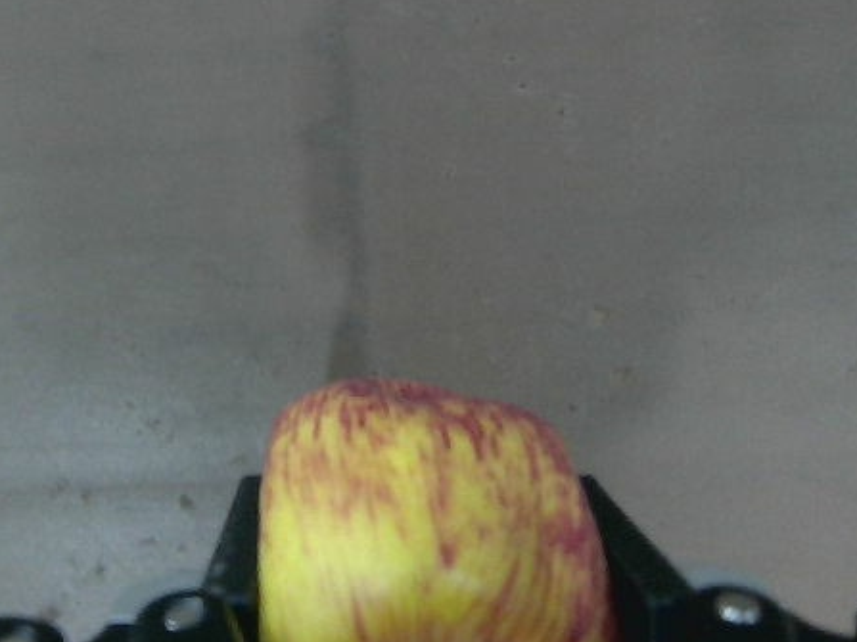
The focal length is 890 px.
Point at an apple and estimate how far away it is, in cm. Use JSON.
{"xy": [428, 527], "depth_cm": 11.9}
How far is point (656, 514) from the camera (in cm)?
19.1
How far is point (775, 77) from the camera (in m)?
0.18
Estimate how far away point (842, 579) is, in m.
0.19
